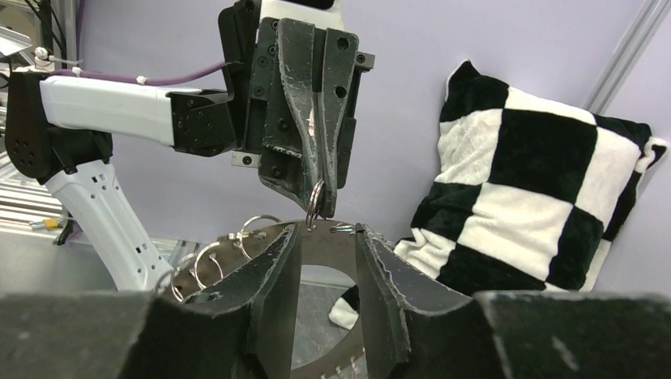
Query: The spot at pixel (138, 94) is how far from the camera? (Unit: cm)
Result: The camera sees the spot at pixel (138, 94) at a depth of 34.2 cm.
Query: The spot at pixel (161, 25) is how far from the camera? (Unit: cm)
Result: From the viewpoint of this photo, the spot at pixel (161, 25) is 59.9 cm away.
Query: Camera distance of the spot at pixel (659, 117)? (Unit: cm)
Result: The distance from the camera to the spot at pixel (659, 117) comes out to 64.4 cm.
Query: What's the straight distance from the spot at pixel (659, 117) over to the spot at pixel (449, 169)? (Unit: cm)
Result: A straight line from the spot at pixel (659, 117) to the spot at pixel (449, 169) would be 37.7 cm long.
